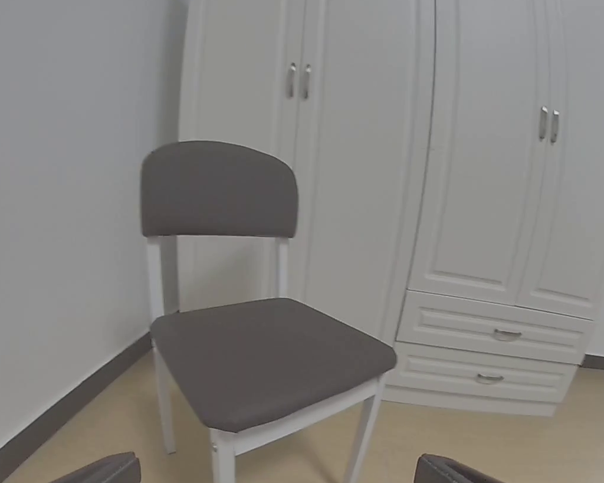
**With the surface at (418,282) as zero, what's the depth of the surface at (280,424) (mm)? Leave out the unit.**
-577

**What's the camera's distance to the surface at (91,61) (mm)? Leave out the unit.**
780

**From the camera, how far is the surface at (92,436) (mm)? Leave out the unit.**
655

